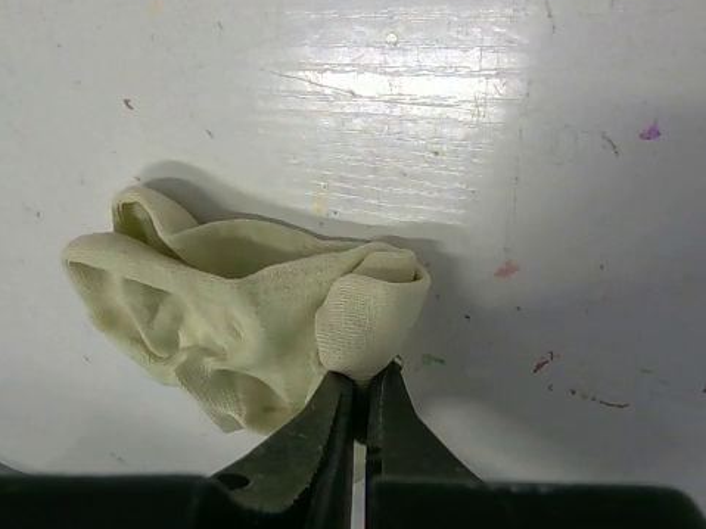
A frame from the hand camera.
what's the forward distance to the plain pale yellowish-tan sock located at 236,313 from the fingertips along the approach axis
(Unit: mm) Something like 13 millimeters.
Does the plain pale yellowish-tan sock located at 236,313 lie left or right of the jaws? Pretty sure it's left.
